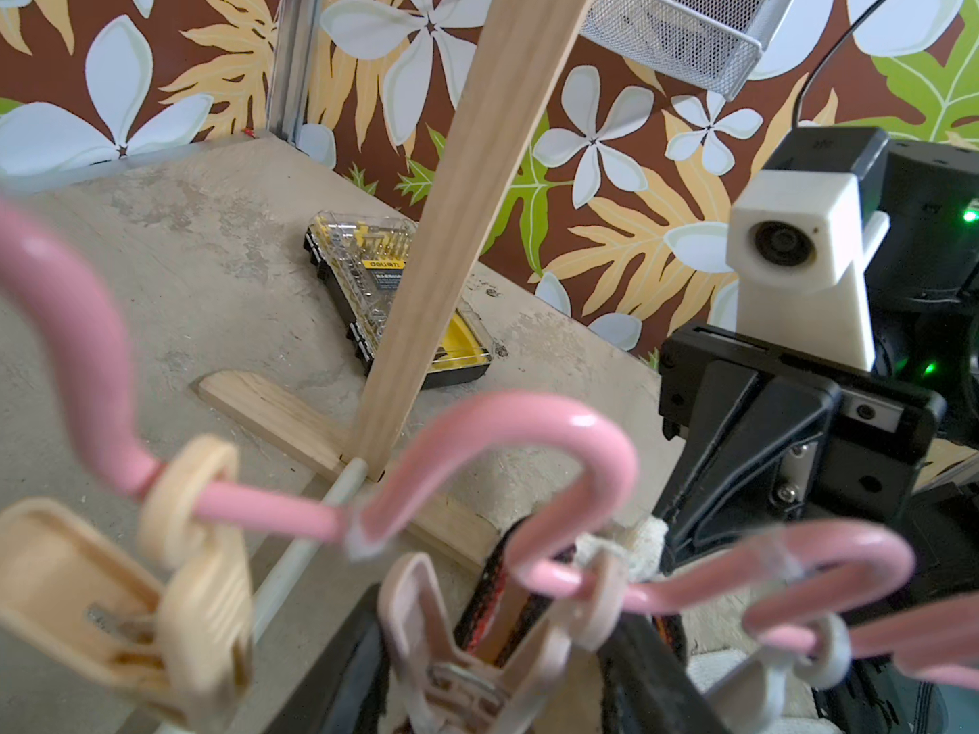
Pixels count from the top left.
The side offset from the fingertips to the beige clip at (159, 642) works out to 0.051m left.
